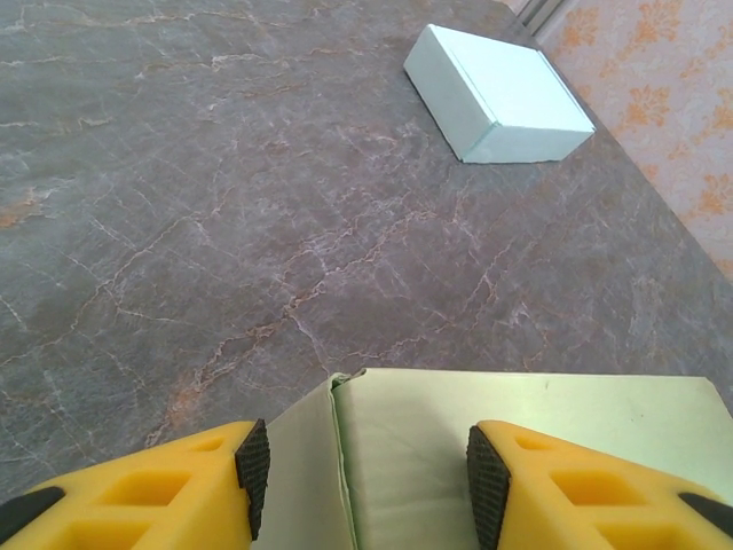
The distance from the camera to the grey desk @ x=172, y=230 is 20 cm.
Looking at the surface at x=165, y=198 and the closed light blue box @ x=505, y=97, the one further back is the closed light blue box @ x=505, y=97.
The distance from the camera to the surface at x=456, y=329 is 26 cm.
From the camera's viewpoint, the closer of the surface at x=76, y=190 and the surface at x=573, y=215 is the surface at x=76, y=190.
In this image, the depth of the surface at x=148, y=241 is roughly 20 cm.
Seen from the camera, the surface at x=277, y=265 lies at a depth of 22 cm.
